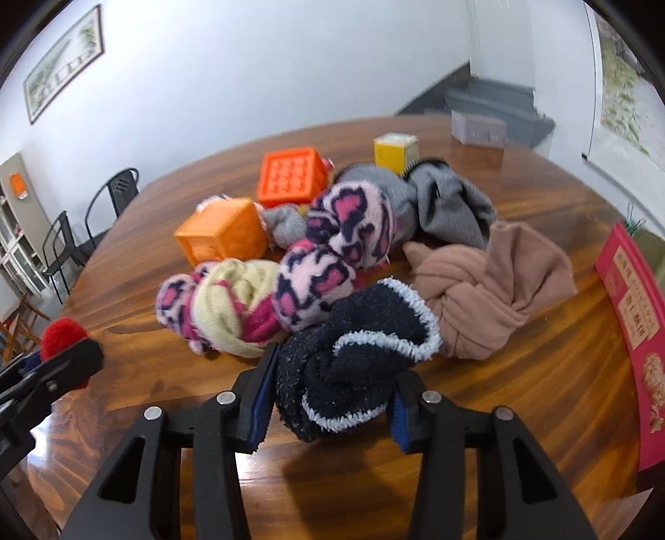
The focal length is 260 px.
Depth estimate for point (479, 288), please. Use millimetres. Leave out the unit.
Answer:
108
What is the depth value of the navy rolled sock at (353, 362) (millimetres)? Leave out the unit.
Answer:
77
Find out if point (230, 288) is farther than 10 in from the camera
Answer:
No
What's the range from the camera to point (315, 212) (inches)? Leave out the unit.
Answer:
4.9
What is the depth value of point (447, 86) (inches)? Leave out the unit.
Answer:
54.3
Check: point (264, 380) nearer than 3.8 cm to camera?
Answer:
No
